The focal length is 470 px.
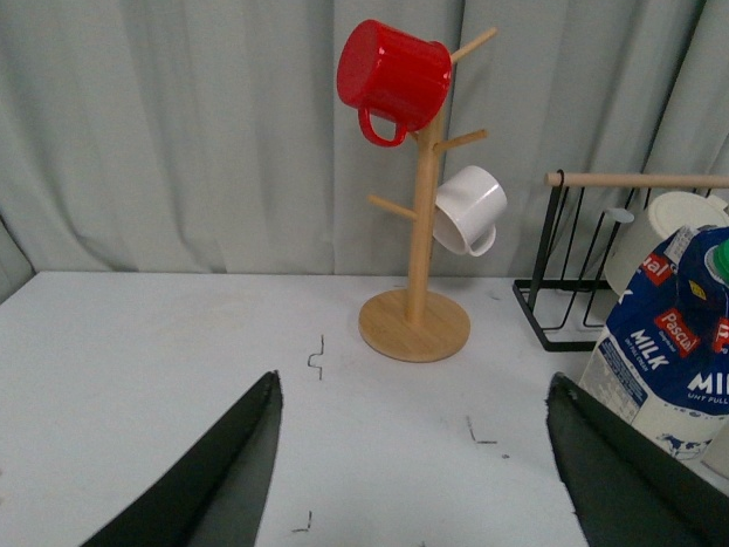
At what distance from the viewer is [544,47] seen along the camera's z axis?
44.8cm

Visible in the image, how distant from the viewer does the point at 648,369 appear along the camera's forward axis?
30.8 cm

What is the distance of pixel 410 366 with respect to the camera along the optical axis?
480mm

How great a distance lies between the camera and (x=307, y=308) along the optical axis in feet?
1.857

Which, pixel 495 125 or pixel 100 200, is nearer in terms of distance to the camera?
pixel 495 125

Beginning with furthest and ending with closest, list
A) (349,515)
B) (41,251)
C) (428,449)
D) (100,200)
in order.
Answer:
1. (41,251)
2. (100,200)
3. (428,449)
4. (349,515)

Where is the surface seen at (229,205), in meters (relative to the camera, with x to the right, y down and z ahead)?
(-0.157, -0.079, 0.544)

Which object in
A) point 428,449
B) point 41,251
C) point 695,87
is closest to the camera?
point 428,449

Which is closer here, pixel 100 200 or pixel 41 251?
pixel 100 200

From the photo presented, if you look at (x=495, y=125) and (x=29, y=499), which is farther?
(x=495, y=125)

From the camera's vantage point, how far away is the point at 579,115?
0.500 meters

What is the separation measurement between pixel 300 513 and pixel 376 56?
0.335 metres

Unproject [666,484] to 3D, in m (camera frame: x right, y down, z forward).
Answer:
(0.045, 0.031, 0.068)

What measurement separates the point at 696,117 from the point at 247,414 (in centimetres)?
58.1

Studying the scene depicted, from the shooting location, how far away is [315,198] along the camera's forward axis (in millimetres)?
545

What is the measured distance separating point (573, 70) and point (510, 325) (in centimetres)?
27.9

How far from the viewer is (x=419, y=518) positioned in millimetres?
338

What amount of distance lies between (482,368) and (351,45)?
0.326m

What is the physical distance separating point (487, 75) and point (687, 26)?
0.200 m

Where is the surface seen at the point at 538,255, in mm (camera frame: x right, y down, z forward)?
(197, -20, 527)

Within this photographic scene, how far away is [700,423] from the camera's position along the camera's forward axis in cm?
29.0

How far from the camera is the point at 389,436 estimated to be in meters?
0.401

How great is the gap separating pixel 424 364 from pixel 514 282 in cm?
20.0
